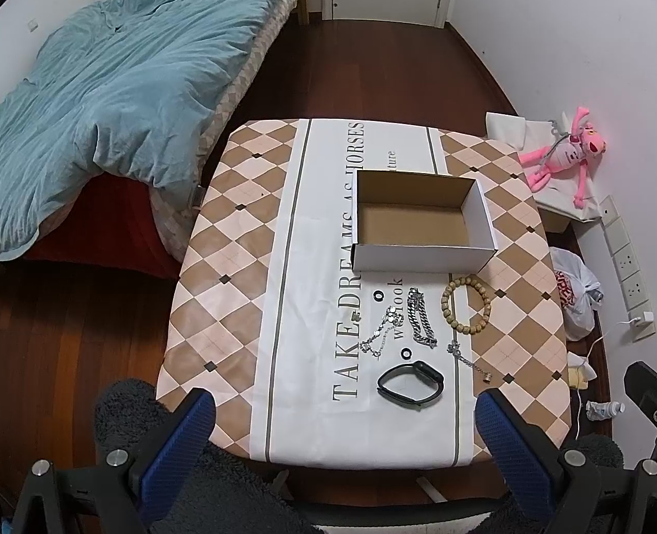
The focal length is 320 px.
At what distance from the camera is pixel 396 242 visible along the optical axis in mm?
437

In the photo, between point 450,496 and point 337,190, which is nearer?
point 337,190

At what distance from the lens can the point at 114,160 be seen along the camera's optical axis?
422mm

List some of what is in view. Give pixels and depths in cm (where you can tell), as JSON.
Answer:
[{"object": "black watch band", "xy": [411, 385]}, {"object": "coin-link chain", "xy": [382, 333]}, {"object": "table", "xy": [238, 237], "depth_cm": 45.0}, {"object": "open cardboard box", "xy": [421, 252], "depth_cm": 36.6}, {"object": "heavy silver chain", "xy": [421, 320]}, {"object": "thin charm bracelet", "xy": [469, 359]}]

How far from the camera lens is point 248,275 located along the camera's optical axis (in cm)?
42.1

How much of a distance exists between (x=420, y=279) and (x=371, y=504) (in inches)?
23.11

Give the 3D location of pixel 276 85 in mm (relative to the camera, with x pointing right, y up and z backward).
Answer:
(-271, 933, -1413)

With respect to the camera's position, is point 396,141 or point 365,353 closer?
point 365,353

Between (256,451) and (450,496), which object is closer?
(256,451)

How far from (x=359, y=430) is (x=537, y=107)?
4.622 ft

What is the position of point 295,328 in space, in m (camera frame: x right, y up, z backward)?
(-0.041, -0.076, -0.385)

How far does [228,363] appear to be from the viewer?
36.5 cm

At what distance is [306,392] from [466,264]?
0.259 metres

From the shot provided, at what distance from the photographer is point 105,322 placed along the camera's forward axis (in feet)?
2.789

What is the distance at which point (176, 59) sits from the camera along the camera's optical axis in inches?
19.35

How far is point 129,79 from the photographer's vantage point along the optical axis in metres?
0.432

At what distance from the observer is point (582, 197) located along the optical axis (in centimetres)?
76.1

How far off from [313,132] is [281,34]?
1900mm
